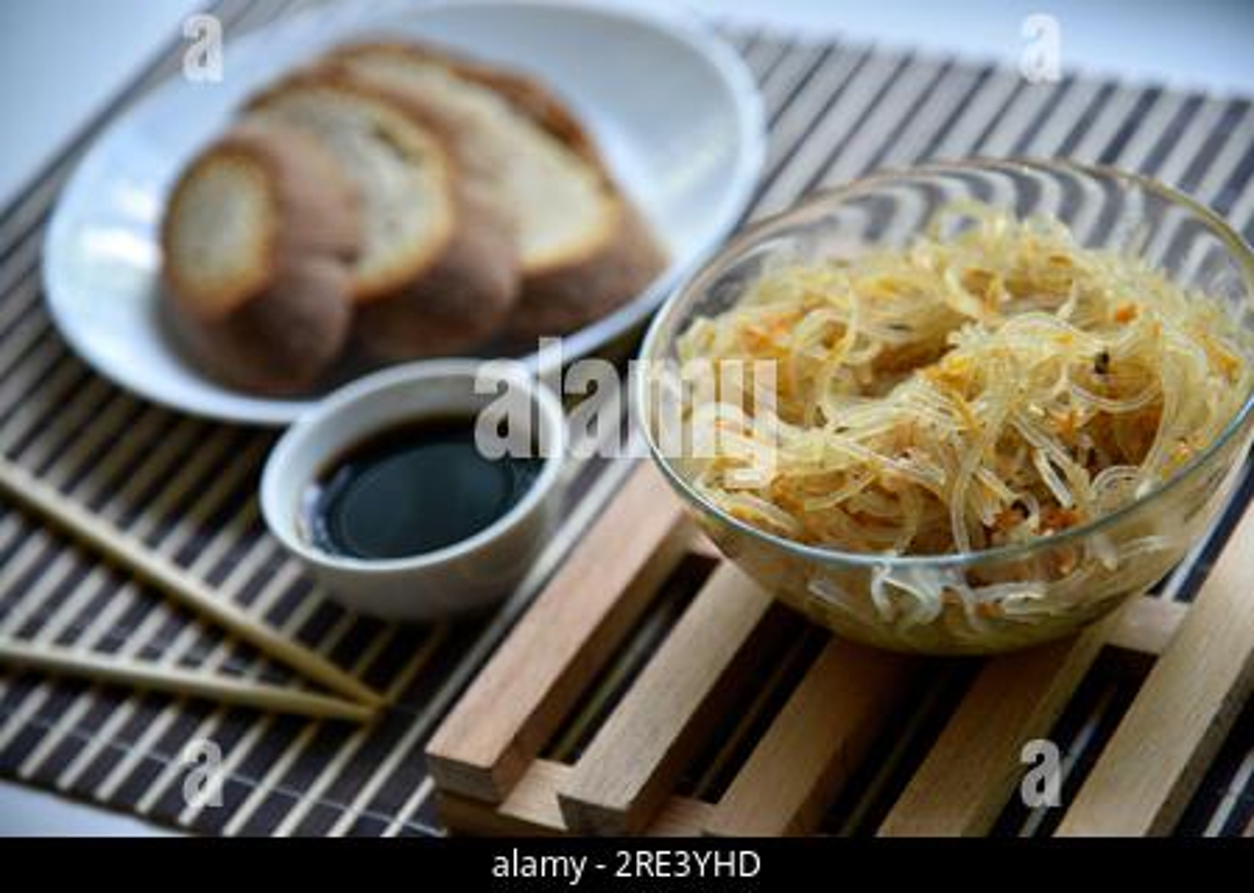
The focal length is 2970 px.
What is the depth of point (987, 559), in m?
0.649
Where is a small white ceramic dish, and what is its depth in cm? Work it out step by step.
Pixel: (439, 567)
Opposite edges: (266, 517), (559, 461)
Apparent size = √((559 − 266)² + (517 − 461)²) = 298 px
Real size ≈ 7.8 cm
Distance from the camera = focal length × real size ÷ apparent size = 2970 × 7.8 ÷ 298 = 77.7 cm
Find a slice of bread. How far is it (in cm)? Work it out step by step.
Pixel: (529, 182)
Opposite edges: (395, 43), (627, 299)
Apparent size = √((627 − 395)² + (299 − 43)²) = 345 px
Real size ≈ 10.3 cm
Distance from the camera = focal length × real size ÷ apparent size = 2970 × 10.3 ÷ 345 = 88.7 cm
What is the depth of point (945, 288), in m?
0.716
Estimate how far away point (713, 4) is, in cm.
104.3
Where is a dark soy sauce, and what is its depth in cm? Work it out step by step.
Pixel: (414, 492)
Opposite edges: (308, 517), (543, 461)
Apparent size = √((543 − 308)² + (517 − 461)²) = 242 px
Real size ≈ 6.4 cm
Distance from the camera = focal length × real size ÷ apparent size = 2970 × 6.4 ÷ 242 = 78.5 cm
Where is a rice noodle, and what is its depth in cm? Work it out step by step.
Pixel: (964, 389)
Opposite edges: (691, 422), (1249, 355)
Apparent size = √((1249 − 691)² + (422 − 355)²) = 562 px
Real size ≈ 13.0 cm
Distance from the camera = focal length × real size ÷ apparent size = 2970 × 13.0 ÷ 562 = 68.7 cm
